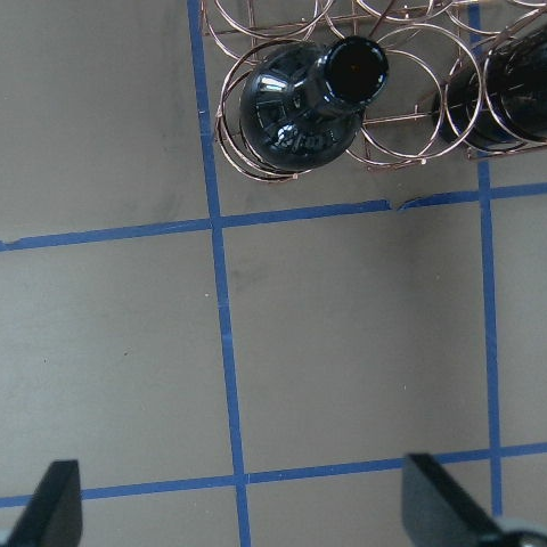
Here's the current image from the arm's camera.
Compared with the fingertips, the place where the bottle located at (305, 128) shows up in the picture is higher.
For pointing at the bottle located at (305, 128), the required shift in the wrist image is up.
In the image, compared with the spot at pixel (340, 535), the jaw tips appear higher.
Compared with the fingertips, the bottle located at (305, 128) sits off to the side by 1.8 inches right.
